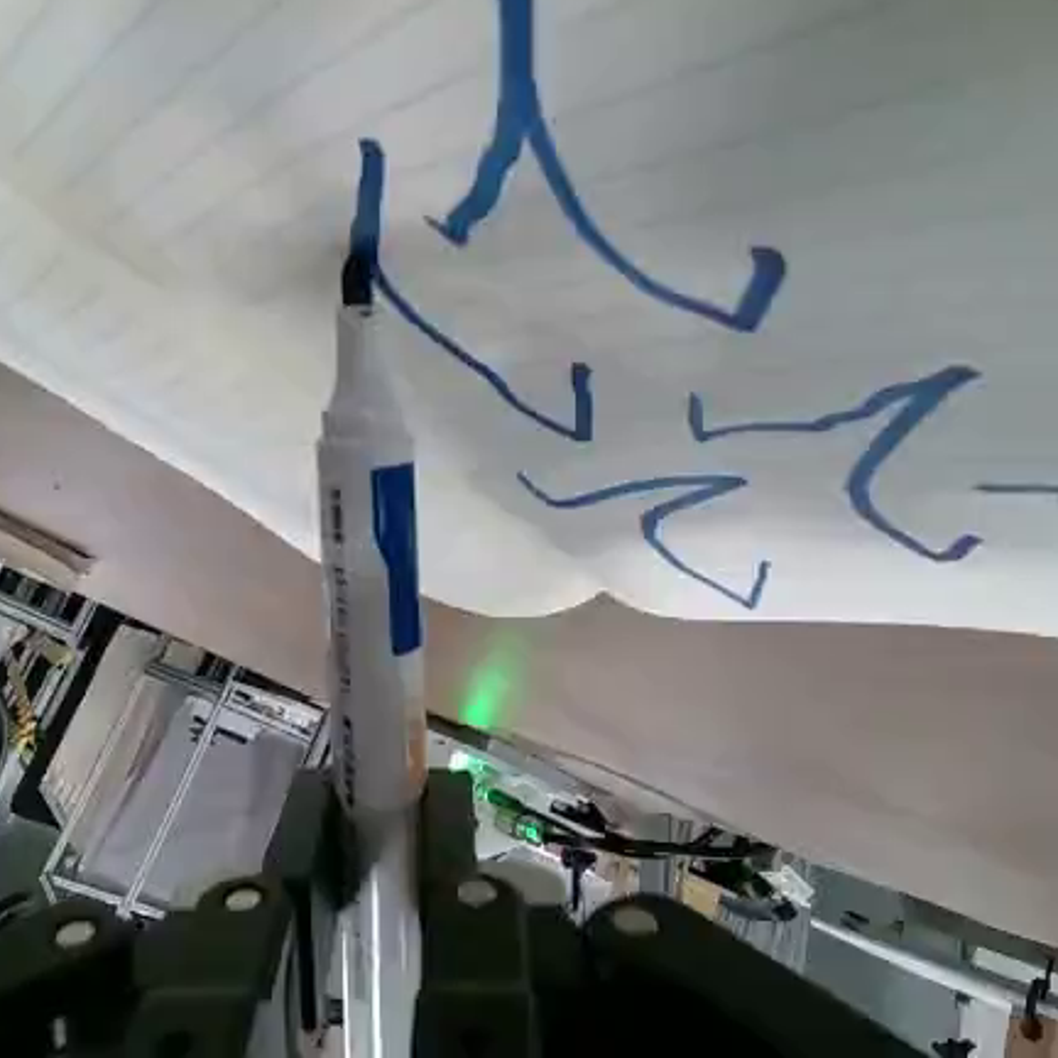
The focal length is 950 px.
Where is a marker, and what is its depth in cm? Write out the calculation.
Location: (366, 446)
Edges: (327, 602), (420, 598)
Apparent size = sqrt((420 - 327)**2 + (602 - 598)**2) = 93 px
True size ~ 1.3 cm
Distance from the camera = focal length * true size / apparent size = 950 * 1.3 / 93 = 13.3 cm
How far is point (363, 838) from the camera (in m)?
0.135
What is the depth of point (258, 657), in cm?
95.3
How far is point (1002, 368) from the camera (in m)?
0.105
